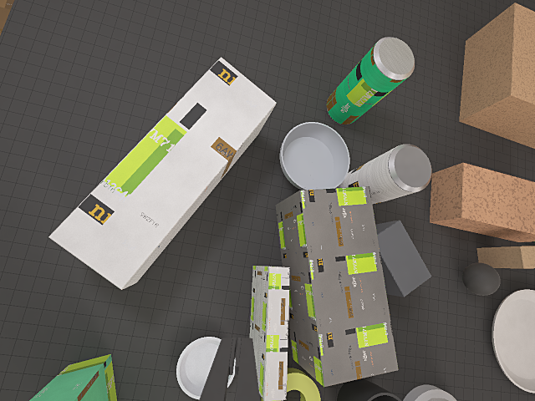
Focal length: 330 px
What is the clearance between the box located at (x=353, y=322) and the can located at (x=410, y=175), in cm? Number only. 0.7
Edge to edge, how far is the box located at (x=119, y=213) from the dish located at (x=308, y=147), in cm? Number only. 3.2
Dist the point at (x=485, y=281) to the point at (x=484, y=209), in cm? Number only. 10.0
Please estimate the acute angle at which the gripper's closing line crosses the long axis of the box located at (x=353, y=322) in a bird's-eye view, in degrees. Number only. 83
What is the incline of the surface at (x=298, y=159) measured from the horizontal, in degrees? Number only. 0
